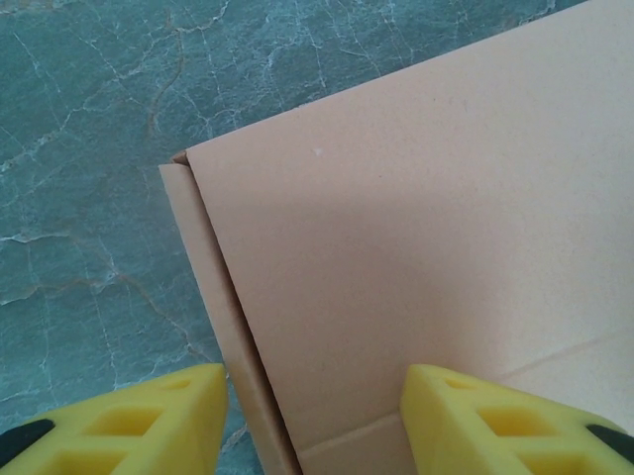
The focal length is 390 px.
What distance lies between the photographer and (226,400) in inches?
3.70

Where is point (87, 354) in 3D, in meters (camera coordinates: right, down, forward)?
(-0.077, 0.040, 0.132)

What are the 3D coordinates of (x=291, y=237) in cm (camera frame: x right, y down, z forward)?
(-0.5, 0.0, 9.3)

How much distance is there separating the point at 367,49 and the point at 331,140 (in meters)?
0.062

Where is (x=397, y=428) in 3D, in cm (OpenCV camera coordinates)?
(2.0, 4.5, 9.2)

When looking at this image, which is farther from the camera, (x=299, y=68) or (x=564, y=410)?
(x=299, y=68)

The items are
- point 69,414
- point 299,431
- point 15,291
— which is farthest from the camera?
point 15,291

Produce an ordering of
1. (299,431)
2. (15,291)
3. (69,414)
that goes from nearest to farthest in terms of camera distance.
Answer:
(69,414), (299,431), (15,291)

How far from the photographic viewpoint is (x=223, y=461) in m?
0.130

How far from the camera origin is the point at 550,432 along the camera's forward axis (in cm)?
6.3

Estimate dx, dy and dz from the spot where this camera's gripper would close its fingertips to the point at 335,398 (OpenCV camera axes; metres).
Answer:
(0.004, 0.003, -0.002)

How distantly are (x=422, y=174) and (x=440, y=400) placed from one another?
0.050 meters

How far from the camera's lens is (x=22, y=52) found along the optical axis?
136mm

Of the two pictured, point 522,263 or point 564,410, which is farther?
point 522,263

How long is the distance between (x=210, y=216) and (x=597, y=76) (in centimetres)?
10.1

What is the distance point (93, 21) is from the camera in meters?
0.137

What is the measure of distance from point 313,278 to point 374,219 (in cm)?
2.0

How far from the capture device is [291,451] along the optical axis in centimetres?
9.4

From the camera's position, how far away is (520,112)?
9.4 centimetres

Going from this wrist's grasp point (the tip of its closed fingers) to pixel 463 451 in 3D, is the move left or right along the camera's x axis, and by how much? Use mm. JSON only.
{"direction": "right", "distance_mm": 23}

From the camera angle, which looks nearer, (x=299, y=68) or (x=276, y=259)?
(x=276, y=259)

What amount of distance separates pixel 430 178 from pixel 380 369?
47 millimetres

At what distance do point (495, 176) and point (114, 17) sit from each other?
0.138 meters

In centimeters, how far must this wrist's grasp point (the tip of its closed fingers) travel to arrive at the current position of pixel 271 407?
1.3

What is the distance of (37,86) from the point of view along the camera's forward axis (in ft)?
0.446

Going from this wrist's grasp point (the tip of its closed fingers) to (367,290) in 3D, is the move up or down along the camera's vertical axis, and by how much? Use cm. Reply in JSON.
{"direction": "up", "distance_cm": 2.2}

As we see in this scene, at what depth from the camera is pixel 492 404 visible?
7.0 centimetres
